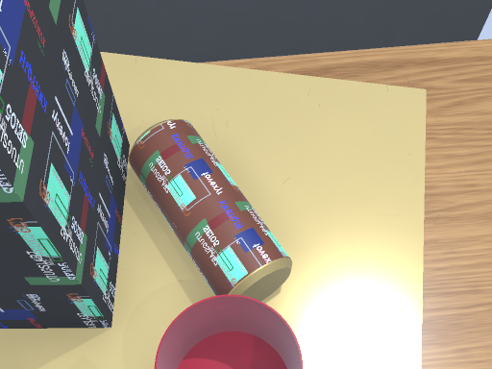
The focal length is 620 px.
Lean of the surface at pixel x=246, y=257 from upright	87 deg
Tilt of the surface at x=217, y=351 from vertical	90 deg
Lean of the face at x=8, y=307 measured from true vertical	0 deg
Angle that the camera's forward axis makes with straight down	29 deg
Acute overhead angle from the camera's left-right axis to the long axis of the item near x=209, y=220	57 deg
